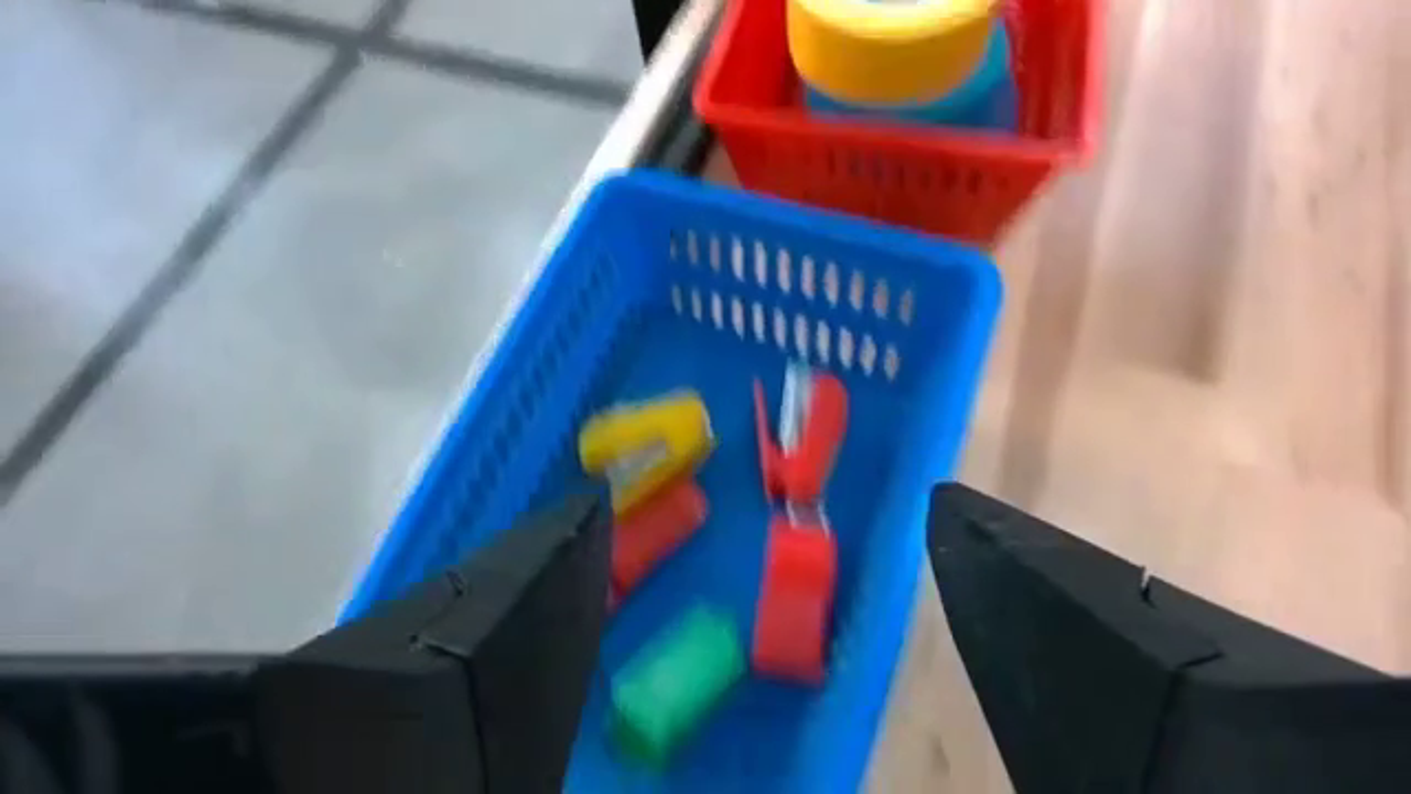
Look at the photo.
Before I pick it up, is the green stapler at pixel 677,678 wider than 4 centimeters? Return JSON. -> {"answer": false}
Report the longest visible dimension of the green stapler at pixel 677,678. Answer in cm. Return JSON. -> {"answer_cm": 4.1}
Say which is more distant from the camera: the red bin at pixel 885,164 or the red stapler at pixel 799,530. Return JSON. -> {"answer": "red bin"}
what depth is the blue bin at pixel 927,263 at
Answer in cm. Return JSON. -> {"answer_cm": 17.4}
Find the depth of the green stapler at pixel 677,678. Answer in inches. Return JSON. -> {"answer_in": 6.6}
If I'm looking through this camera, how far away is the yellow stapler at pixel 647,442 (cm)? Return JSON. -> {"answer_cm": 19.6}
